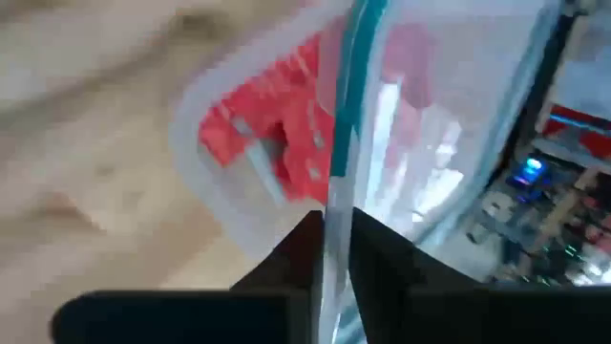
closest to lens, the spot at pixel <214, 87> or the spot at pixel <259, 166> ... The spot at pixel <214, 87>.
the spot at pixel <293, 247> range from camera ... 7 centimetres.
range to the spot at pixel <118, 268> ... 17 centimetres.
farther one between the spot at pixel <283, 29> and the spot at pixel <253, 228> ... The spot at pixel <253, 228>.
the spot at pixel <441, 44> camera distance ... 26 centimetres.
